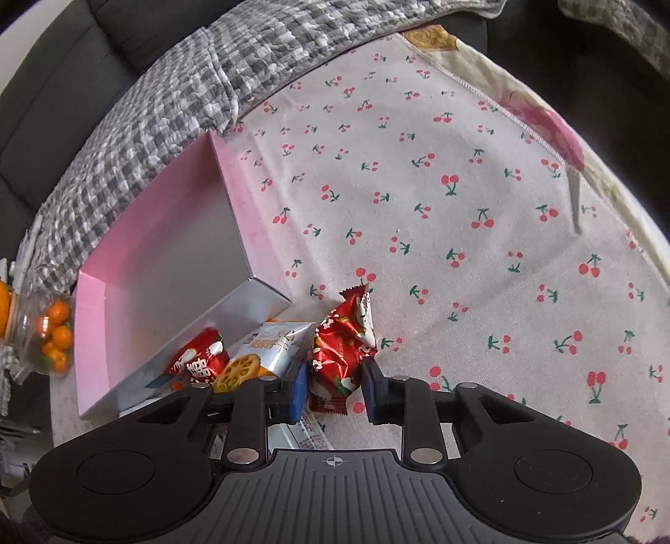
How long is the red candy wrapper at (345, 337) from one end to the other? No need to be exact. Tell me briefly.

57 mm, roughly.

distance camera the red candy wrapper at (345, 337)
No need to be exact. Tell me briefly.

I'd estimate 133 mm.

